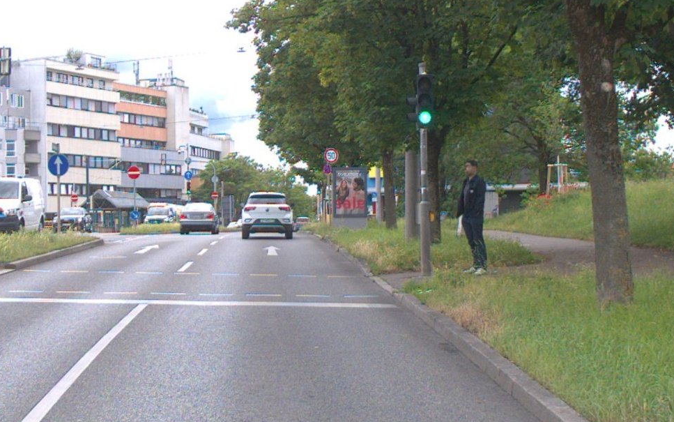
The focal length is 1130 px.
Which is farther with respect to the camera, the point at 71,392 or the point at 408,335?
the point at 408,335

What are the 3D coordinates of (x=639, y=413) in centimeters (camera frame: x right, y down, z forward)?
(175, 112, 673)

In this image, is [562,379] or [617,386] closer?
[617,386]

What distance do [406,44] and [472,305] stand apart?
489 inches

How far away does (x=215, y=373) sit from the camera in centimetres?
924

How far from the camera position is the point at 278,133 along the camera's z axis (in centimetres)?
5382

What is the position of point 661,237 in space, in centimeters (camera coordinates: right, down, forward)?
(682, 52, 2445)

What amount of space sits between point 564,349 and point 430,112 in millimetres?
14303

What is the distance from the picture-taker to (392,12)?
22.7 metres

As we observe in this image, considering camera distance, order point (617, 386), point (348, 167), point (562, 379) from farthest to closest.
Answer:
point (348, 167) > point (562, 379) > point (617, 386)

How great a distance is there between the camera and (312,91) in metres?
33.6

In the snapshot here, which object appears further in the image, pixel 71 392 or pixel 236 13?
pixel 236 13

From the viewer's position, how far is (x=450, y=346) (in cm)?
1098

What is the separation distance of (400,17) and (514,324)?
14953mm

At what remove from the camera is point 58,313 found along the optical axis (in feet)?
44.2

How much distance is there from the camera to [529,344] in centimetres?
897

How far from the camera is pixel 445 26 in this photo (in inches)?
878

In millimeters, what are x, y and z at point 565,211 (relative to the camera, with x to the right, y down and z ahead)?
(7037, -5, 35506)

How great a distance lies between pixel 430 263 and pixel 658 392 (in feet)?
39.8

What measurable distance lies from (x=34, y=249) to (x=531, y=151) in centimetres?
3069

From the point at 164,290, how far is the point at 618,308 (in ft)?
27.1

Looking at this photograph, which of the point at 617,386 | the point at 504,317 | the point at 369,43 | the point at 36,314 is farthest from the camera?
the point at 369,43

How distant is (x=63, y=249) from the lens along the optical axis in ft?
83.1
